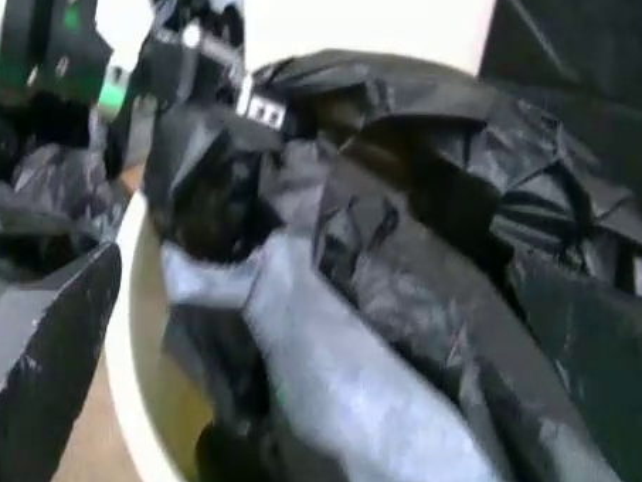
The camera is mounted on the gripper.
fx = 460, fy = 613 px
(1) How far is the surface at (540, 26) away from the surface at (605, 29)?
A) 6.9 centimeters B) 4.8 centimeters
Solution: B) 4.8 centimeters
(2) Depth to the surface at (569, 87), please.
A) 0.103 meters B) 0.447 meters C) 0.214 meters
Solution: B) 0.447 meters
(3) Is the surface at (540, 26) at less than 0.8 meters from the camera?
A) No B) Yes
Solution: B) Yes
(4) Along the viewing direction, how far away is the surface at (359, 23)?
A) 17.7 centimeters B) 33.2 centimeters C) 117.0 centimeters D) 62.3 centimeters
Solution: D) 62.3 centimeters
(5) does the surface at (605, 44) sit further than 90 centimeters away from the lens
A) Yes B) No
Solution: B) No
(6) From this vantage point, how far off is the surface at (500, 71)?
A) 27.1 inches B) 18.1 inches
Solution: B) 18.1 inches
